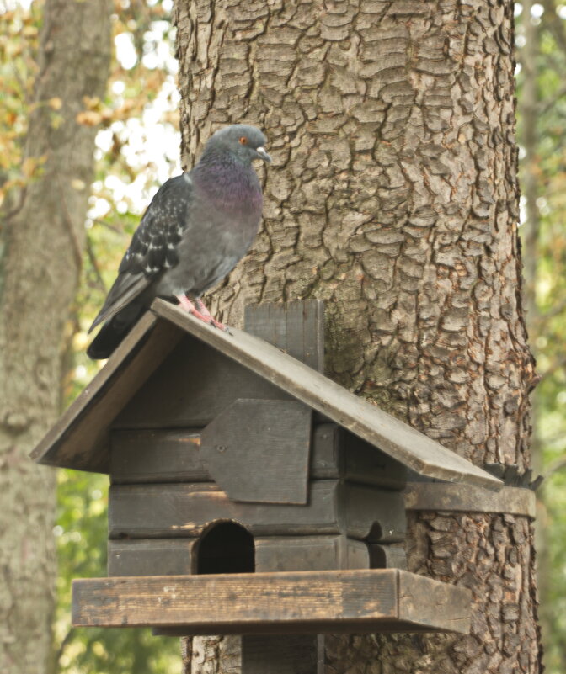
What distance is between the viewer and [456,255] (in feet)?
22.3

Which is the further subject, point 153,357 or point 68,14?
point 68,14

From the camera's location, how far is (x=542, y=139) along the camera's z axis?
3011 cm

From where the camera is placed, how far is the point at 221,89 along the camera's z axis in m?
7.38

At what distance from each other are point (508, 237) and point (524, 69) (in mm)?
17850

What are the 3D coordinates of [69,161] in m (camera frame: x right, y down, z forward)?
(-1.65, -1.36, 16.89)

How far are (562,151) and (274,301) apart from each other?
2130cm

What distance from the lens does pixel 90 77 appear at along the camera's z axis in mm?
17141

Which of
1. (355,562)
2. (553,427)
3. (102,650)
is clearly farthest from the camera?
(553,427)

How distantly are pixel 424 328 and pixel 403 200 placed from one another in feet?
1.48

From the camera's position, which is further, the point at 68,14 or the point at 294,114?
the point at 68,14

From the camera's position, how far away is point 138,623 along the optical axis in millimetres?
5437

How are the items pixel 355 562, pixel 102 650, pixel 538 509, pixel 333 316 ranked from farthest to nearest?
pixel 102 650 > pixel 538 509 > pixel 333 316 > pixel 355 562

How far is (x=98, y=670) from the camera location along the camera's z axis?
3078 cm

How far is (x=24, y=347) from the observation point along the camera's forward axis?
15.5 meters

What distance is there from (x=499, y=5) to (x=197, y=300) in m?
1.45

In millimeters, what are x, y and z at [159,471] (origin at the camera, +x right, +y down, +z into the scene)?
(-325, 355, 5742)

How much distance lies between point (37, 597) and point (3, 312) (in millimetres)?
2314

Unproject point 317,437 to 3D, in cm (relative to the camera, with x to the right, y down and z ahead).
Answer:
(9, 25, 550)

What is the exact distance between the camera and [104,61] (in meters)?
17.3

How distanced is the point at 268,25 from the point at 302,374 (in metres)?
1.84

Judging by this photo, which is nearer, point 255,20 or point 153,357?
point 153,357

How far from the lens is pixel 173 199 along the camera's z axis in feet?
22.1
